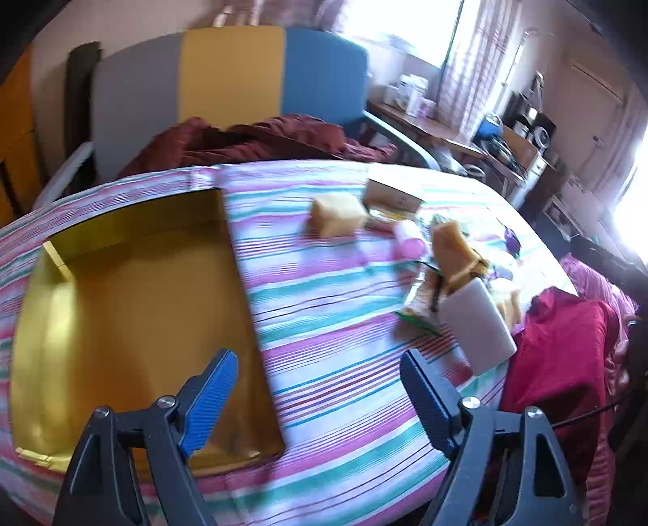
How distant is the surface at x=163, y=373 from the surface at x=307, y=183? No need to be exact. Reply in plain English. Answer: Best guess: 36 centimeters.
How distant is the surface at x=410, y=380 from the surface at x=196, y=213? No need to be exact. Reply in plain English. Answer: Best guess: 29 centimeters.
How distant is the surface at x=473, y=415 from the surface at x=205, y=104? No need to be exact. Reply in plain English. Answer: Best guess: 100 centimeters.
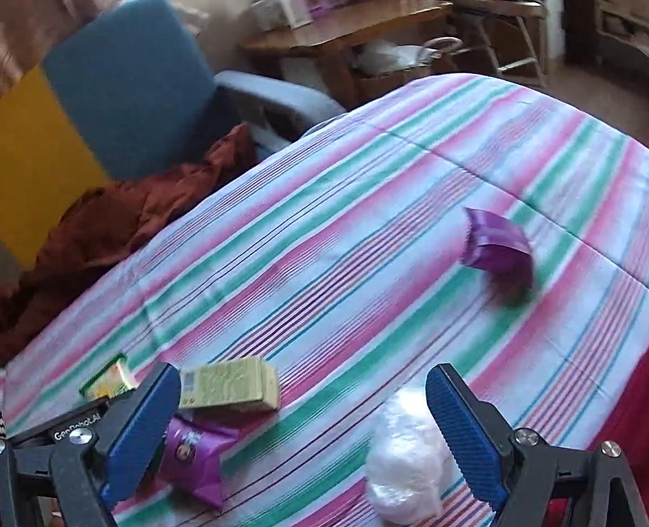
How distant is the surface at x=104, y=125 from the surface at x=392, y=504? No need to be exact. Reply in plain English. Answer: Best guess: 92 centimeters.
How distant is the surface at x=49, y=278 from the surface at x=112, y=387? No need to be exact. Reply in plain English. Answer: Best guess: 31 centimeters.
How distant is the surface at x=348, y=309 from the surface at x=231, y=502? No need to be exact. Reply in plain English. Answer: Best guess: 16 centimeters.
